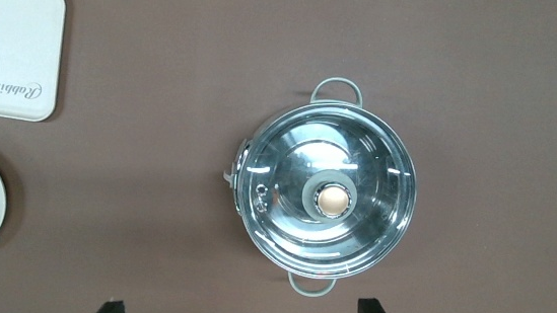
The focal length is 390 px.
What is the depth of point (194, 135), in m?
0.65
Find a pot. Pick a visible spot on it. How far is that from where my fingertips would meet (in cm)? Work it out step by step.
Where the fingertips would meet: at (242, 306), depth ≈ 16.4 cm
Pot: at (321, 181), depth ≈ 50.6 cm
Forward = object depth − fingertip depth = 50.6 − 16.4 = 34.2 cm
Right of the fingertips ≈ 7.8 cm
Down from the fingertips ≈ -3.6 cm
Total distance = √(forward² + right² + down²) = √(34.2² + 7.8² + (-3.6)²) = 35.3 cm
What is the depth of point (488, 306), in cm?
68.8
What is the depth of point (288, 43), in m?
0.64
